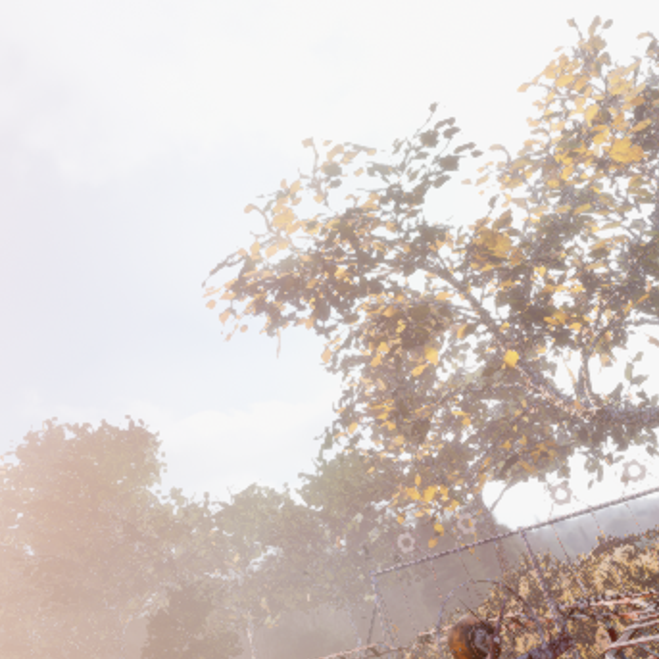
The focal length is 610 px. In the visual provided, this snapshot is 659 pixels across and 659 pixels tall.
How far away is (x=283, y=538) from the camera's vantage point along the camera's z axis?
60539 millimetres

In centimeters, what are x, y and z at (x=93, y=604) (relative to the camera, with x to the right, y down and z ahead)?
(-2100, 2403, 5306)

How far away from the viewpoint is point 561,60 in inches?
1702

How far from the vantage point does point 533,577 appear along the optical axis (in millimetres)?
37303

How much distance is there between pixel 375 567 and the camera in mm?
61553

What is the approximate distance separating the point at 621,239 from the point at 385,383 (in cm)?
3343

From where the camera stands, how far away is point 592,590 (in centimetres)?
2945

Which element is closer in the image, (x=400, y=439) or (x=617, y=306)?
(x=617, y=306)

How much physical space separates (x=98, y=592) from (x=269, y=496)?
23.7 meters

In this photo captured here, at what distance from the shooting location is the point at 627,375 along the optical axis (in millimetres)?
38387

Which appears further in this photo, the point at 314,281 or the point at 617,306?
the point at 617,306

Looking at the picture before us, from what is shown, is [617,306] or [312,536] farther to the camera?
[312,536]

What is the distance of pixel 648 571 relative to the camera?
2709cm

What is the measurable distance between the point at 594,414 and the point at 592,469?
13.0 m

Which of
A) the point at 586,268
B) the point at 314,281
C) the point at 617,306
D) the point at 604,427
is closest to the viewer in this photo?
the point at 314,281

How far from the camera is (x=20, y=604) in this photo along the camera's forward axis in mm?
71887

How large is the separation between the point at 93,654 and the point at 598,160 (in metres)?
61.6

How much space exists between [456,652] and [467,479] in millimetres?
55010

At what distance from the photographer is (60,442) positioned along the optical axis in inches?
3024

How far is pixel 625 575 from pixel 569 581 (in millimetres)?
7124

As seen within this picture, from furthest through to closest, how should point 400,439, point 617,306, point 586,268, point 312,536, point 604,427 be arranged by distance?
point 312,536, point 400,439, point 604,427, point 617,306, point 586,268

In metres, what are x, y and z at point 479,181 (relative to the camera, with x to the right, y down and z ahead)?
(8.31, -8.52, 35.84)

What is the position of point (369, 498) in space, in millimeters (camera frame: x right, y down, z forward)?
(3280, 15271, 57287)
